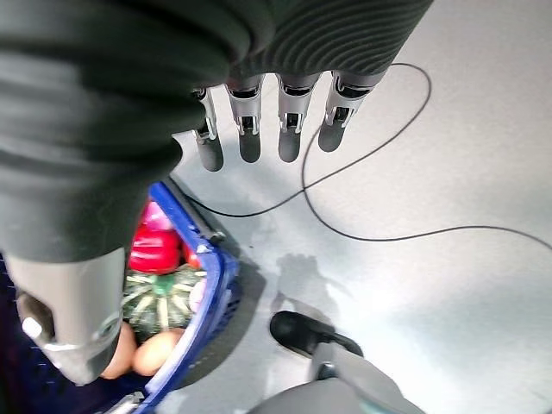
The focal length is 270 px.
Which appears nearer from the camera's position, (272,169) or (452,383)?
(452,383)

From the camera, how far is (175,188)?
0.344 meters

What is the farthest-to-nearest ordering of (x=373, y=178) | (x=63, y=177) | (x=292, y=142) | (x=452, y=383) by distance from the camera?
1. (x=373, y=178)
2. (x=452, y=383)
3. (x=292, y=142)
4. (x=63, y=177)

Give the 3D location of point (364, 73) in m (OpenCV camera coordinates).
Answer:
(0.035, -0.051, 0.094)

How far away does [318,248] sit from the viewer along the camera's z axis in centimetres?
61.9

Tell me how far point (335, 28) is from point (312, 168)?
63.1cm

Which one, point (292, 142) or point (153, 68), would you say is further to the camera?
point (292, 142)

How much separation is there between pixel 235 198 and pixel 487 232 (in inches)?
21.89

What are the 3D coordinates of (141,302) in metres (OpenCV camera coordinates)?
(-0.201, 0.133, 0.447)

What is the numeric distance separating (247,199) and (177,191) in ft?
1.179

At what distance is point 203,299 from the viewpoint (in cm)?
27.9

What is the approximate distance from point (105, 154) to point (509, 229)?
2.407ft

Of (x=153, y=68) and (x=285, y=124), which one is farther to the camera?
(x=285, y=124)

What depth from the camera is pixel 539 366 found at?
482 millimetres

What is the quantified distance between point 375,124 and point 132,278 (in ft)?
2.133

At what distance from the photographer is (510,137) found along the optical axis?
0.606 m

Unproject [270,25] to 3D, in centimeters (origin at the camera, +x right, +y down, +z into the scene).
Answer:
(0.1, -4.4, 6.1)

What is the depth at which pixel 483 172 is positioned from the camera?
1.963 ft

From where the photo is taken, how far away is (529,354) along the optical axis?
490mm

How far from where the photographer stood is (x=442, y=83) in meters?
0.684

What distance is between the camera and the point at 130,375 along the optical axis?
407 mm

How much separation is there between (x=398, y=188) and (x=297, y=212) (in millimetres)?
234

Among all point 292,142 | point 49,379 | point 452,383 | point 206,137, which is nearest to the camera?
point 206,137
